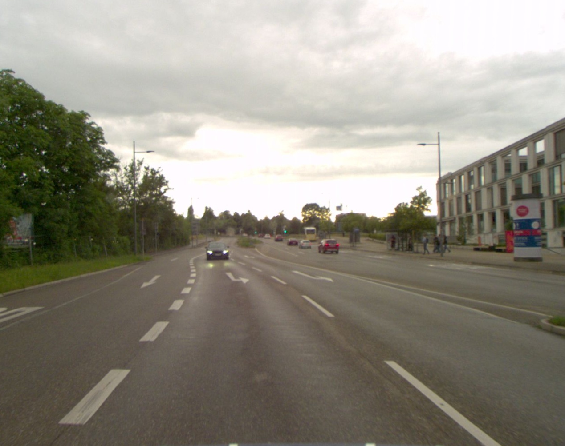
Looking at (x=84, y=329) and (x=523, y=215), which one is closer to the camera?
(x=84, y=329)

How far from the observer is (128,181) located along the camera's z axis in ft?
183

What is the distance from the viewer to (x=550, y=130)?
53.5 meters

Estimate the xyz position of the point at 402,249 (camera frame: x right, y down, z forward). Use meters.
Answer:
(13.10, 3.15, 47.92)

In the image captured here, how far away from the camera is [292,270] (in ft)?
66.7

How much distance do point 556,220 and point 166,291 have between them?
53499 mm

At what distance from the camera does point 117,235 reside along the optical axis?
41306mm

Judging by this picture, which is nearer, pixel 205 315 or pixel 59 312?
pixel 205 315

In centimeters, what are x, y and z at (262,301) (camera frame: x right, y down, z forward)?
(-62, 210, 1067)

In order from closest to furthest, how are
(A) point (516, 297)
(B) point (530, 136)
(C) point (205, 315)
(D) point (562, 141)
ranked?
(C) point (205, 315) < (A) point (516, 297) < (D) point (562, 141) < (B) point (530, 136)

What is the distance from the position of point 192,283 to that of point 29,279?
6.22m

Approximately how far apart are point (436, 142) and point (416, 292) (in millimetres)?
25532

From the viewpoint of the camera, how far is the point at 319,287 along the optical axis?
13.4 metres

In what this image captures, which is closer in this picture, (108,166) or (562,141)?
(108,166)

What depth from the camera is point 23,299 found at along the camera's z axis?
39.9ft

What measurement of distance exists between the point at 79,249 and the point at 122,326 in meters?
26.8

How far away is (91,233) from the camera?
33634 mm

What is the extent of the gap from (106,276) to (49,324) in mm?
12111

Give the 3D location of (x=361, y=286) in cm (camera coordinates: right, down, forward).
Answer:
(257, 220, 1421)

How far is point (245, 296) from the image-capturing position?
11424 mm

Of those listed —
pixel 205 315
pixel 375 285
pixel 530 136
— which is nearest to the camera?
pixel 205 315

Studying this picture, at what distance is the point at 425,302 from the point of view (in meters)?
10.7

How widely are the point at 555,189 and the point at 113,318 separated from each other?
57252 millimetres
